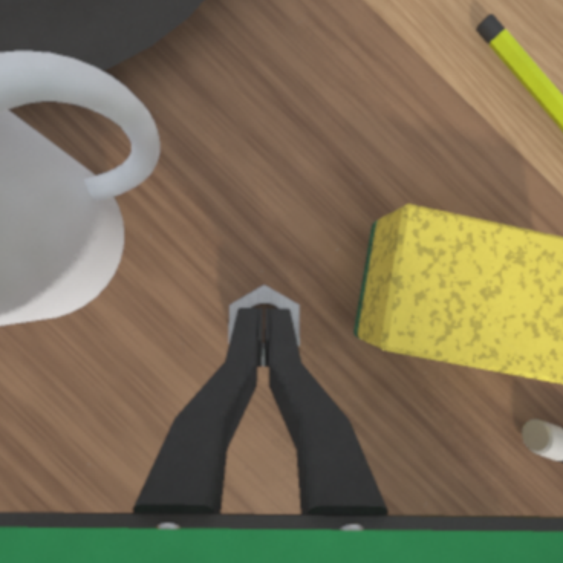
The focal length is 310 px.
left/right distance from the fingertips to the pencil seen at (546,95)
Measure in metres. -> right: 0.155 metres
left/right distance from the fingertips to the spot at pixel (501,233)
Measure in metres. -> right: 0.100 metres
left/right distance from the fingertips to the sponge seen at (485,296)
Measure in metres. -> right: 0.092 metres
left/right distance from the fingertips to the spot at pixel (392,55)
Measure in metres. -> right: 0.071 metres
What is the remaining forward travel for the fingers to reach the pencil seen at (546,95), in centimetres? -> 9.6 centimetres
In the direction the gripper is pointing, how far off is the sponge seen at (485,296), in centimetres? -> 0.6 centimetres
